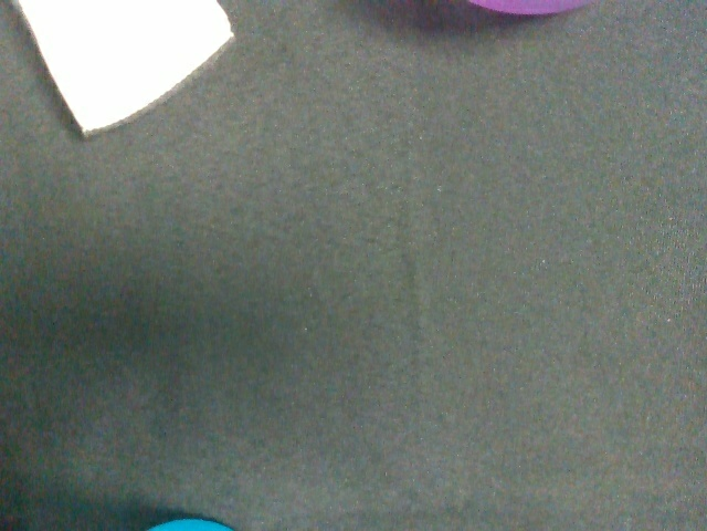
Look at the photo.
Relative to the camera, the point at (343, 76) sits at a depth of twenty-three centimetres.
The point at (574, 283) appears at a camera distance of twenty-three centimetres.
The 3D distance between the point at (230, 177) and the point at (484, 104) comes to nine centimetres.
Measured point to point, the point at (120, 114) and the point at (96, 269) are five centimetres apart.
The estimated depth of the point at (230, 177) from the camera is twenty-three centimetres.
